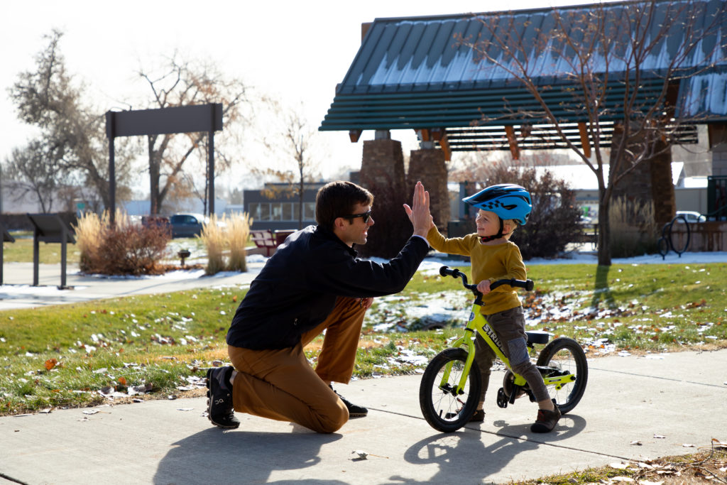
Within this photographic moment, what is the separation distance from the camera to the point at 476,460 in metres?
3.96

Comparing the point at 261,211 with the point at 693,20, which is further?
the point at 261,211

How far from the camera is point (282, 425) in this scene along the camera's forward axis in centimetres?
473

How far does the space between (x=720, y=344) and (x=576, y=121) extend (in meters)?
12.9

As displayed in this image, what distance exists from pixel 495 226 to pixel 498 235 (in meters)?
0.07

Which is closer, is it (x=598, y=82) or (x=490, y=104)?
(x=598, y=82)

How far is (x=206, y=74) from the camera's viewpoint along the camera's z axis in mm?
50344

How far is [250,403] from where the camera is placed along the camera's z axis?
4.41 meters

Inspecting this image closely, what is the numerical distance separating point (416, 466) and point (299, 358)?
3.22 feet

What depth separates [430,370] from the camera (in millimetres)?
4379

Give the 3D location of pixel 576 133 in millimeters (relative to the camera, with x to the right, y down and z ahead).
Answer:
(6577, -3349, 23172)

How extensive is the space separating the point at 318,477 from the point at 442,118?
18273mm

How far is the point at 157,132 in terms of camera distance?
65.8ft

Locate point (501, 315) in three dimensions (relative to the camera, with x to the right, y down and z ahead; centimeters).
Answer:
(84, 44, 457)

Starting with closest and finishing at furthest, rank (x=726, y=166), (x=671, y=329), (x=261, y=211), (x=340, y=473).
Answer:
(x=340, y=473), (x=671, y=329), (x=726, y=166), (x=261, y=211)

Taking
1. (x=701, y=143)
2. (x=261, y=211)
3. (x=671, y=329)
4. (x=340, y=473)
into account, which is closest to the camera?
(x=340, y=473)

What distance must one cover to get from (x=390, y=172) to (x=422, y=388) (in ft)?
60.2

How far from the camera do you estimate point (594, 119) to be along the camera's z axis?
57.4 feet

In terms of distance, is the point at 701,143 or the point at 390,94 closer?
the point at 390,94

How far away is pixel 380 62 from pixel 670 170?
9.21 meters

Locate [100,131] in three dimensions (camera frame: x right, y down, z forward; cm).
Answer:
(-1714, -726, 4897)

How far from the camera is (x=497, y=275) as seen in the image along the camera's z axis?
4.62 metres

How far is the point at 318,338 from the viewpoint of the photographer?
972 centimetres
